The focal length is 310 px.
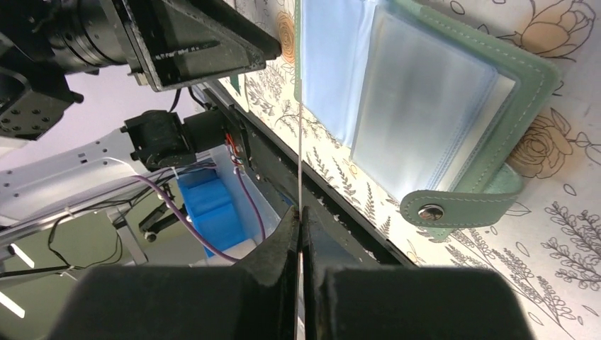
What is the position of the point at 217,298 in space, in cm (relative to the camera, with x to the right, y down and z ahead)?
(-0.9, 1.3, 3.1)

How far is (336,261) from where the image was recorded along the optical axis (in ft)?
0.258

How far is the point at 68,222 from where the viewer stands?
0.786 metres

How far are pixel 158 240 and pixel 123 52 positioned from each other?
1437 millimetres

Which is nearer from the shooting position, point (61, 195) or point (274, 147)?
point (274, 147)

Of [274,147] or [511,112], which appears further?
[274,147]

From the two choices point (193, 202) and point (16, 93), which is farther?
point (193, 202)

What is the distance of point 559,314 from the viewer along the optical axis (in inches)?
5.09

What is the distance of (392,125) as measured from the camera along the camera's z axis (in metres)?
0.162

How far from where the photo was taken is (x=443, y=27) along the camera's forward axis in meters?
0.125

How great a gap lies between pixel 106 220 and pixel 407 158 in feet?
2.934

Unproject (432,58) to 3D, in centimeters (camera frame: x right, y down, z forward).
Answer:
(5.5, -4.9, 12.9)

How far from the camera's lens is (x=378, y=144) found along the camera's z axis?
0.175m

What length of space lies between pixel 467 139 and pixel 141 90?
764 millimetres

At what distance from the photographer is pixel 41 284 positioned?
5.107 feet

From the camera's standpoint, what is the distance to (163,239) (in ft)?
4.920

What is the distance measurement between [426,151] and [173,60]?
0.630 ft

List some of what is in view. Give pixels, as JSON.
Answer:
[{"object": "card", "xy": [300, 106]}]
